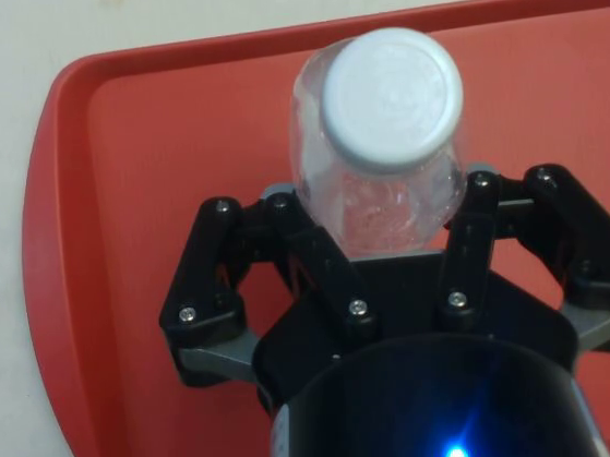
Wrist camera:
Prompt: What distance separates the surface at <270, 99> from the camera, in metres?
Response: 0.383

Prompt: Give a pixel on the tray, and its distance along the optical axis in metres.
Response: <107, 218>, 0.379 m

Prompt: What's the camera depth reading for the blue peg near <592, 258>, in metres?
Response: No blue peg in this image

